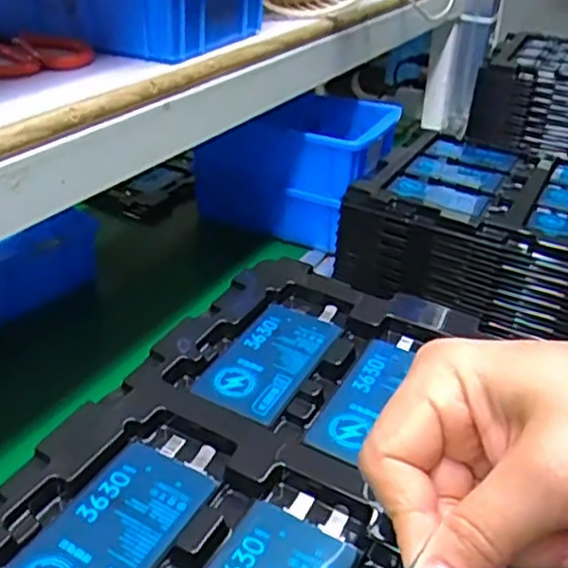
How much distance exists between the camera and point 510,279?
0.533m

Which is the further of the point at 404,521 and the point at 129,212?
the point at 129,212

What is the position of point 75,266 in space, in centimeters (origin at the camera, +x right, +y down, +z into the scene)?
(-18.6, -1.5, 58.3)

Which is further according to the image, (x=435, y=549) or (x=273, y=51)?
(x=273, y=51)

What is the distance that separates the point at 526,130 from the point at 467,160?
0.486 feet

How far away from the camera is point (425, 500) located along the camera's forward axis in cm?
21.5

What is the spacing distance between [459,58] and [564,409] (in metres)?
0.830

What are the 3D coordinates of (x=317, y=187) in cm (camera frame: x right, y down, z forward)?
(3.2, -9.5, 65.0)

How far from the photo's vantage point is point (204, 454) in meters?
0.280

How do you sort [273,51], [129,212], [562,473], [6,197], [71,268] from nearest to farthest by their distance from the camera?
[562,473] < [6,197] < [273,51] < [71,268] < [129,212]

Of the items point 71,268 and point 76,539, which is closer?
point 76,539

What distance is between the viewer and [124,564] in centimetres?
23.0

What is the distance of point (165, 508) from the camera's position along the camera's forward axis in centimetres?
25.1

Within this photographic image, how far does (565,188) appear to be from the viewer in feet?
2.006

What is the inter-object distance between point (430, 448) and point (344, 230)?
373mm

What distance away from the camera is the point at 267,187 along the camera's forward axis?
2.189ft

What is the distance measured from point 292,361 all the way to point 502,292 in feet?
0.903

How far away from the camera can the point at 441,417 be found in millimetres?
218

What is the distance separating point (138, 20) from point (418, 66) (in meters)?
0.619

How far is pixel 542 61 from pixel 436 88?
18.8 centimetres

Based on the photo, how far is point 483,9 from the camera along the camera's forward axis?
0.888m

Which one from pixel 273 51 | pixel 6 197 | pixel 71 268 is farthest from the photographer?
pixel 71 268

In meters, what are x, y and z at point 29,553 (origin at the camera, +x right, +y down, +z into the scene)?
(-0.089, 0.095, 0.230)
